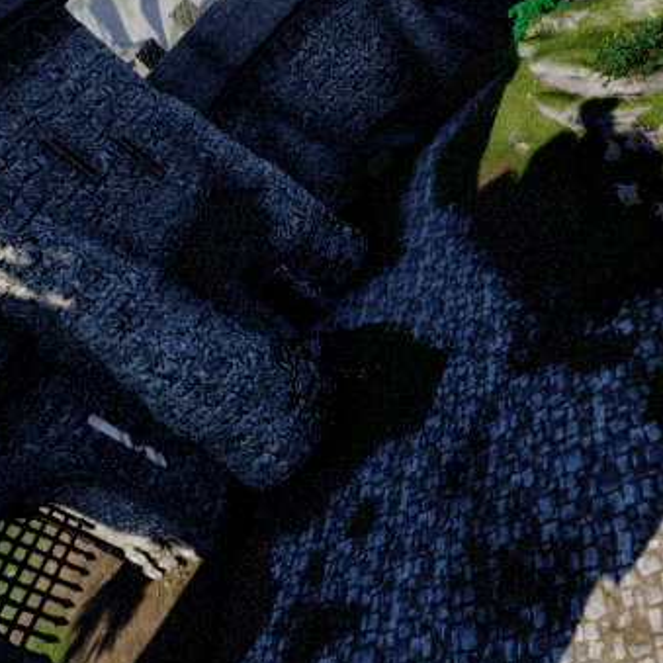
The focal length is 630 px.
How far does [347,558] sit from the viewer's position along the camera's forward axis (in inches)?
637

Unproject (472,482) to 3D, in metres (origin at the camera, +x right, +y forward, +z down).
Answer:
(3.28, 14.29, 3.42)

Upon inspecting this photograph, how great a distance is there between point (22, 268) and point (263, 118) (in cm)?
1601

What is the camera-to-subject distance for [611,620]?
1005 centimetres

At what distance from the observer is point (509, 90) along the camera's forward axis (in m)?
23.3

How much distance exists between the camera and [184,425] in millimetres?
19950

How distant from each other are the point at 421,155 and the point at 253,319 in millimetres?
12031

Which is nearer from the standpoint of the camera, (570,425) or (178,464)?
(570,425)

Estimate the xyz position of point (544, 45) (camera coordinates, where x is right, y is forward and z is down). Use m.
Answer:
(6.98, 19.38, -9.31)

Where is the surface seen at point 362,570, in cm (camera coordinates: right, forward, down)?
(83, 1553, 576)

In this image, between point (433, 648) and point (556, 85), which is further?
point (556, 85)

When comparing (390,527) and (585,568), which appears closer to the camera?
(585,568)

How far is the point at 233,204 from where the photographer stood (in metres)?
22.7

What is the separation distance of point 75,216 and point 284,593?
1202 cm

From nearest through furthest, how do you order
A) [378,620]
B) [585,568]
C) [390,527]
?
[585,568] < [378,620] < [390,527]

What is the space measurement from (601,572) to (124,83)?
21.1 metres

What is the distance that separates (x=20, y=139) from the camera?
18227 millimetres

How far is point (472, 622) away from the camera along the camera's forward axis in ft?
40.2

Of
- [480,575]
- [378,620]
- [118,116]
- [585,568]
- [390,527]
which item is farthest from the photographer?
[118,116]

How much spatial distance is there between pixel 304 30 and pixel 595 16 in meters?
15.1

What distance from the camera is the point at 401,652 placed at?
13258 millimetres

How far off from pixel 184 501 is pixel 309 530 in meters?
5.16

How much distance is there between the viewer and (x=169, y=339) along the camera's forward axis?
18340 mm
